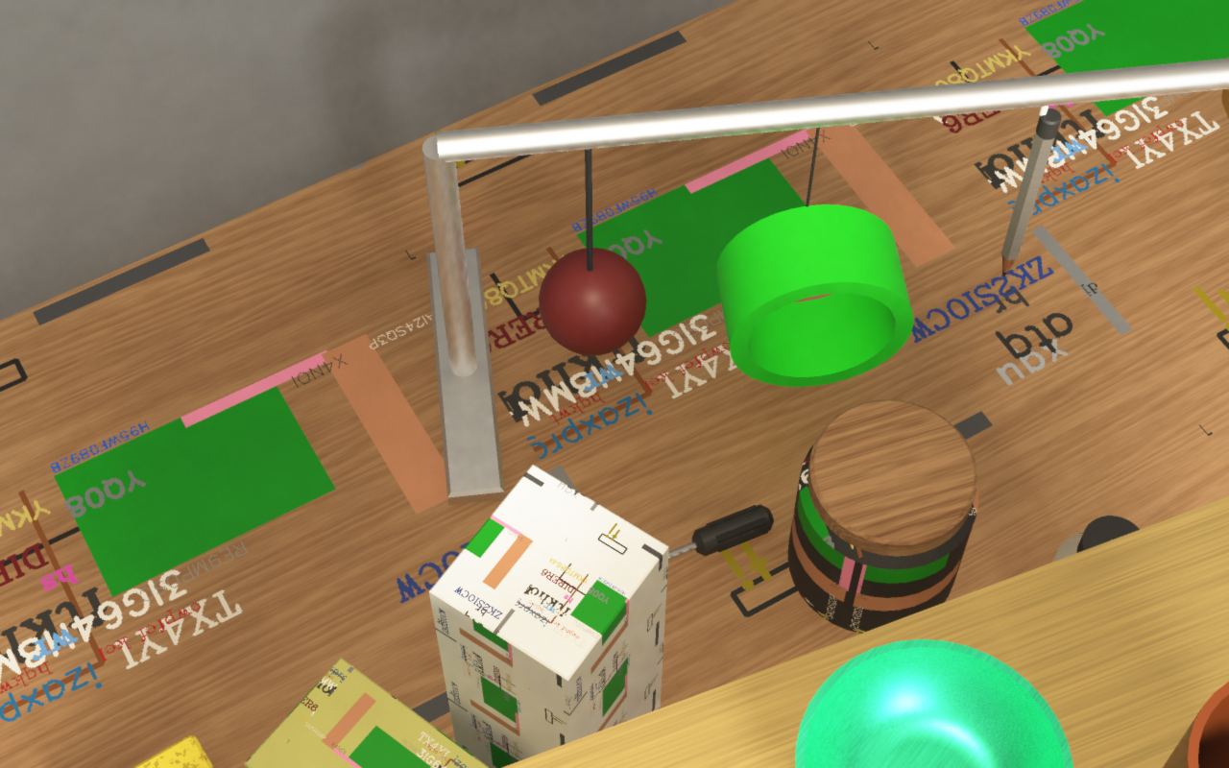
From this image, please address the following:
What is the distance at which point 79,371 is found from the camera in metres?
1.07

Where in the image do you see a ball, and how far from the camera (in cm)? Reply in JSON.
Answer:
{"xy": [592, 301], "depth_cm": 99.0}

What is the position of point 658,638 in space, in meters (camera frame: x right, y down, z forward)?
(0.020, 0.114, 0.868)

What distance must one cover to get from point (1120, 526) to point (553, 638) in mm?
294

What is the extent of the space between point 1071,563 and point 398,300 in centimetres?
48.3

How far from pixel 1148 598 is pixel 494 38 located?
560 mm

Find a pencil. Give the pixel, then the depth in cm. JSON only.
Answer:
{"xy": [1029, 186], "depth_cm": 97.0}

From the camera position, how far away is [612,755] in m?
0.69

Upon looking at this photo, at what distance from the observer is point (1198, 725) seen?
575 millimetres

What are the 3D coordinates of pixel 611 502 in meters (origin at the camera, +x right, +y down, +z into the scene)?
(-0.002, 0.063, 1.025)

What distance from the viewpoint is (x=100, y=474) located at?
1033 mm

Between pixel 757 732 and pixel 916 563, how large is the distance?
247 mm

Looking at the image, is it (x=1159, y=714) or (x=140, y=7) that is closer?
(x=1159, y=714)

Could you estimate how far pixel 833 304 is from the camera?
1038 mm

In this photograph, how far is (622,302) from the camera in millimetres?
995

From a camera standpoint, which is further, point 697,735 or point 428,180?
point 428,180

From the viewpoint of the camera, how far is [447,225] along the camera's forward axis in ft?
3.08

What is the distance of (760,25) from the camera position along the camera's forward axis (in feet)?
3.96

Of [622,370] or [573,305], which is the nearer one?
[573,305]
